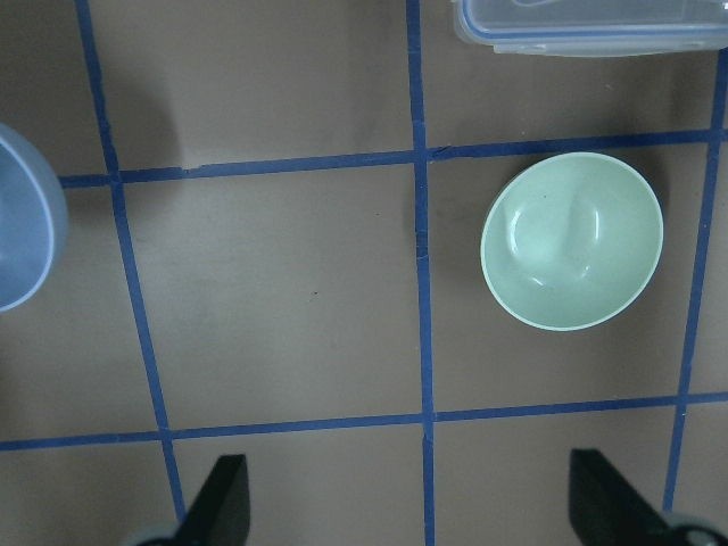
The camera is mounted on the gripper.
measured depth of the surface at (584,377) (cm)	48.4
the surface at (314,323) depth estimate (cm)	46.3
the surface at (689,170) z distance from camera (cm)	43.0
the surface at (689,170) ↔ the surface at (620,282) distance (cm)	11.3
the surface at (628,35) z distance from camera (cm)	32.9
